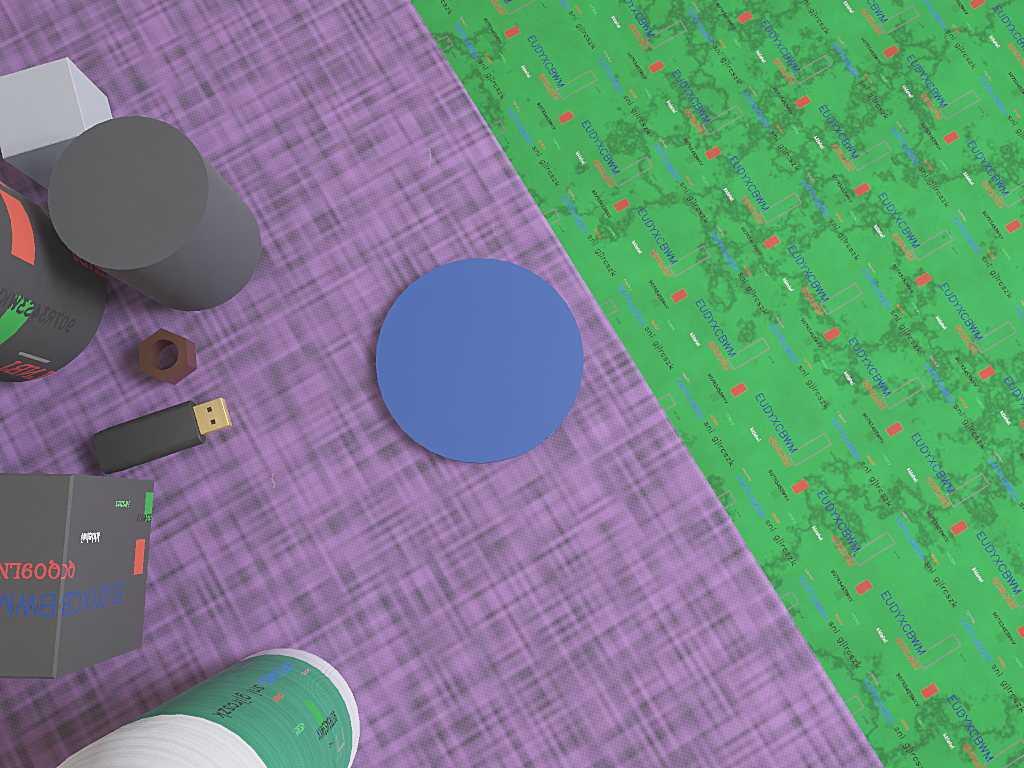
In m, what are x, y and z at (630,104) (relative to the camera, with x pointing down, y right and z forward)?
(-0.420, 0.178, 1.269)

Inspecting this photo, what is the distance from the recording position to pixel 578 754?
32.8 centimetres

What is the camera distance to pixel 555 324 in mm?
349

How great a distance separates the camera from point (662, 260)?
4.045 feet

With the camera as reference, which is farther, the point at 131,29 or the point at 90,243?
the point at 131,29

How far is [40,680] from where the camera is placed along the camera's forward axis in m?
0.332

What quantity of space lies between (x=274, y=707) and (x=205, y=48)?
27.8 centimetres

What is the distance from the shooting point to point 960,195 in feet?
4.090

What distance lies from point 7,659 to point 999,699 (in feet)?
4.083

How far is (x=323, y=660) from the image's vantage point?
0.333 metres

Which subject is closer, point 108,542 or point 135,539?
point 108,542

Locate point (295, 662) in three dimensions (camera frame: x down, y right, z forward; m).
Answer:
(0.103, -0.080, 0.312)

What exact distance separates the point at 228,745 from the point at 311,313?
0.604 ft

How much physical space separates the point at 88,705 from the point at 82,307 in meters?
0.156

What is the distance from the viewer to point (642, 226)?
4.071 feet

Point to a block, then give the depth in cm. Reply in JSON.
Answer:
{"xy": [46, 115], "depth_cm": 33.1}

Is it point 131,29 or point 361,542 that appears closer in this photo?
point 361,542

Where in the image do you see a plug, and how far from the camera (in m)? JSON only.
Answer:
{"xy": [159, 434], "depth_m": 0.339}

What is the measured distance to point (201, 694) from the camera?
25.0cm
